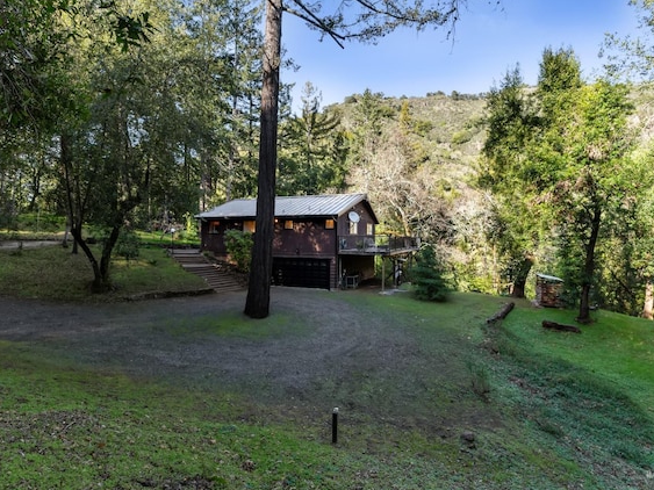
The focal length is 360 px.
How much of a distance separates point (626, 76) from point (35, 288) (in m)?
23.8

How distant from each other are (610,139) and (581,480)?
12.8 meters

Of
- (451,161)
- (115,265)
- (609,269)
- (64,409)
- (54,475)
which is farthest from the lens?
(451,161)

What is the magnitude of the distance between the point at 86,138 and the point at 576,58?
2253cm

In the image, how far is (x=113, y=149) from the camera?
12.4 meters

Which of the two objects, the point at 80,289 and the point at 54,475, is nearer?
the point at 54,475

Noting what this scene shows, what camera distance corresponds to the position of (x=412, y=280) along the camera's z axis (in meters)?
19.5

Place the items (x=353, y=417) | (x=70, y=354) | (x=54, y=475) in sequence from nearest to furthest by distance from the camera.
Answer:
(x=54, y=475) → (x=353, y=417) → (x=70, y=354)

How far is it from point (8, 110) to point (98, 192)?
10.0 m

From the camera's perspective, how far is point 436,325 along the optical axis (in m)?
13.9

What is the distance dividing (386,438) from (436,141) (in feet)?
210

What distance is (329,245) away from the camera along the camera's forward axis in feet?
70.1

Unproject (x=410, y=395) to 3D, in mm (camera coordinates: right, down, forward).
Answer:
(1750, 3163, 7687)

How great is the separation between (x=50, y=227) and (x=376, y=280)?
956 inches

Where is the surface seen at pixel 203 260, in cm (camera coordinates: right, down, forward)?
(-789, 100, 2290)

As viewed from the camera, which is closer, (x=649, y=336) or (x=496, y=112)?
(x=649, y=336)

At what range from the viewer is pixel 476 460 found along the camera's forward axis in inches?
209

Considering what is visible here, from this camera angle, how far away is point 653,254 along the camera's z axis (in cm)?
1943

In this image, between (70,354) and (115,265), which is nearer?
(70,354)

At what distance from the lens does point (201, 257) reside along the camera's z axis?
23.5 m

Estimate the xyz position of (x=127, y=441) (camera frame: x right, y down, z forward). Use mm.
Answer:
(-2118, 2084, 3765)

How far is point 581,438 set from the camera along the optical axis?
661 cm

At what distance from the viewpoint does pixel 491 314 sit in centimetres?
1637
